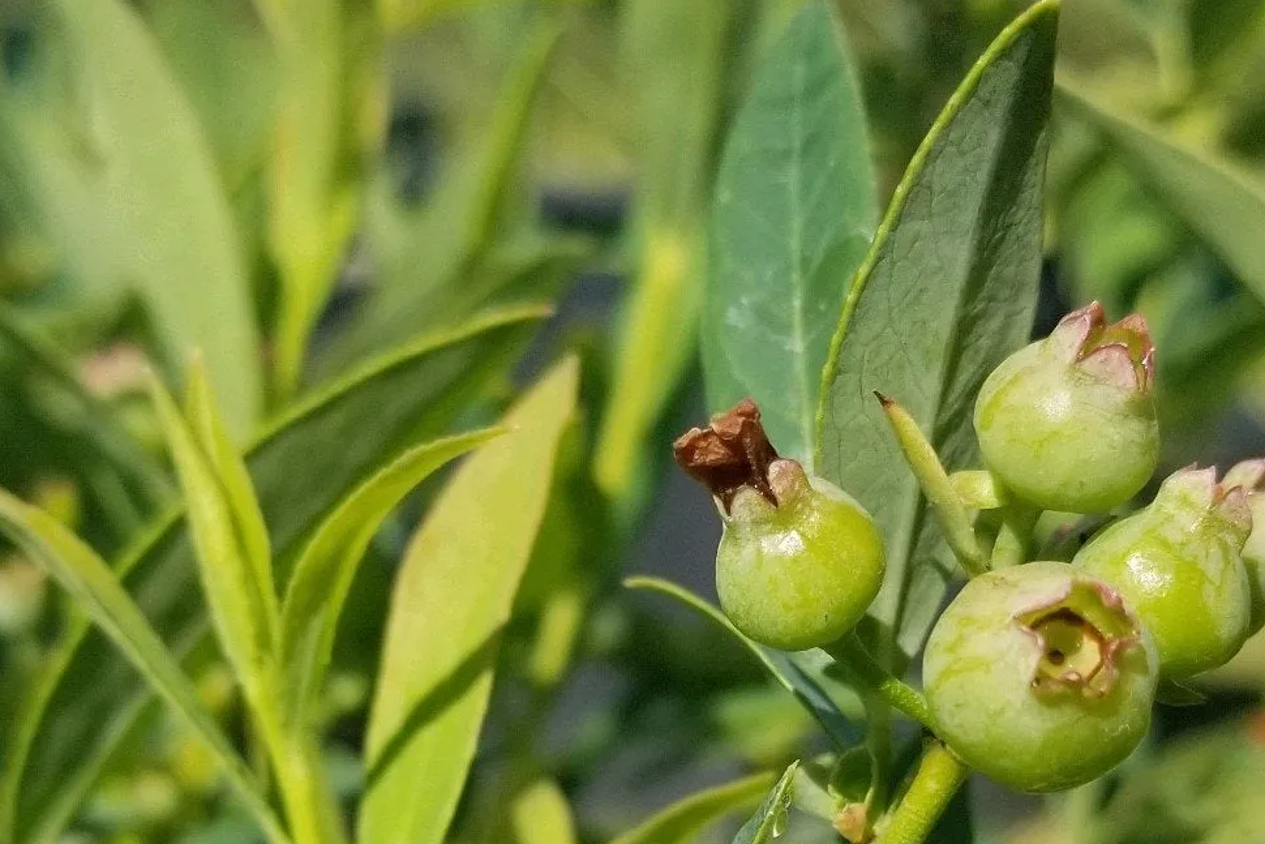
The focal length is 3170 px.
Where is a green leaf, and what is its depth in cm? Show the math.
Location: (943, 303)
Edge pixels: (877, 608), (1033, 7)
Span in the image = √((1033 − 877)² + (608 − 7)²) = 621 px
Real span ≈ 2.7 cm
Distance = focal length × real span ÷ span in the image = 3170 × 2.7 ÷ 621 = 13.8 cm
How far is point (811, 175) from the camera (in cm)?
15.8
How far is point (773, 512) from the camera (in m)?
0.13
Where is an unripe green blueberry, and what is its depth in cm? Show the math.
Location: (783, 538)
Edge pixels: (712, 418), (840, 637)
Span in the image = √((840 − 712)² + (637 − 418)²) = 254 px
Real span ≈ 1.0 cm
Distance = focal length × real span ÷ span in the image = 3170 × 1.0 ÷ 254 = 12.5 cm
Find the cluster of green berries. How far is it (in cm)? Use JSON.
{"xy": [1020, 611], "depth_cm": 12.7}
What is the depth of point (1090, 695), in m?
0.12
